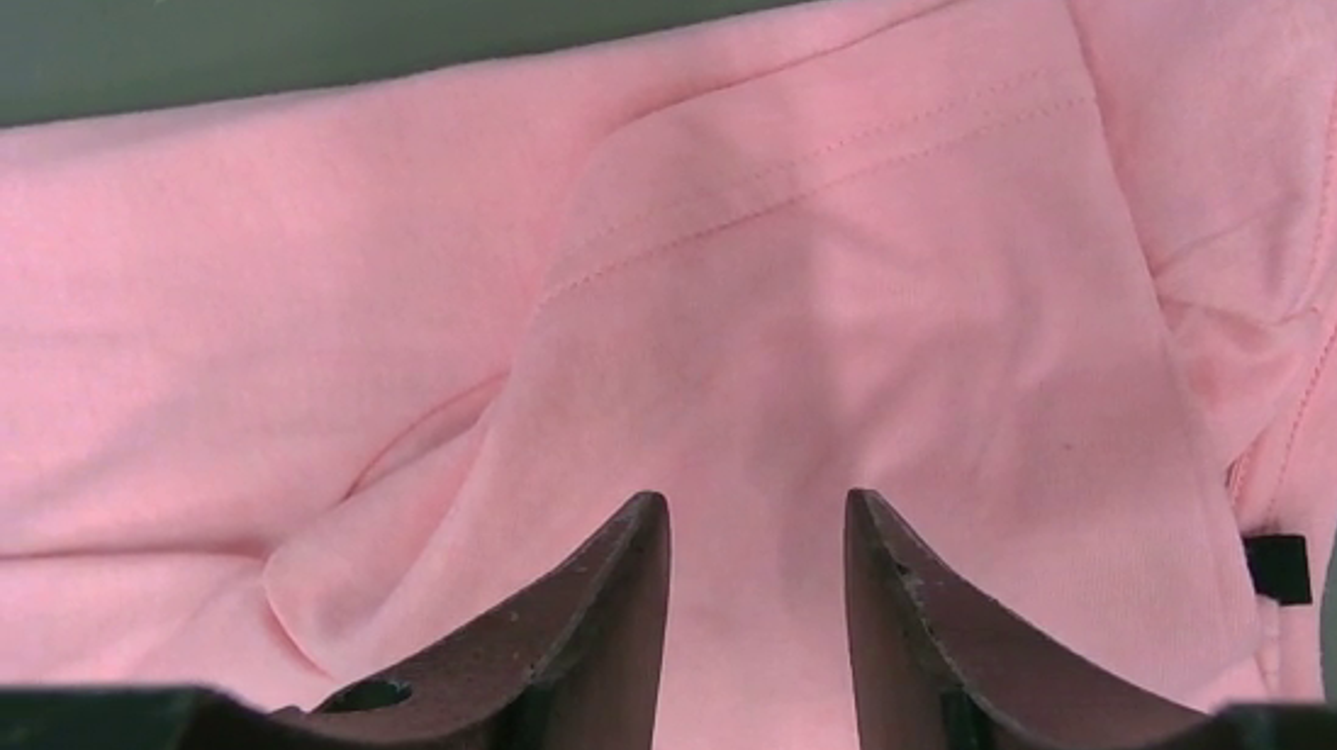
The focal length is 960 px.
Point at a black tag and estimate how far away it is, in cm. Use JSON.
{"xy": [1274, 556], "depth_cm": 18.0}
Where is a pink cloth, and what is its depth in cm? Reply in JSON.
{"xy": [1063, 256], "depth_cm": 17.3}
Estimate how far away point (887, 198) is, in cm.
17.6
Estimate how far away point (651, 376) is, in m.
0.178
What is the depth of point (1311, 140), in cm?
16.1
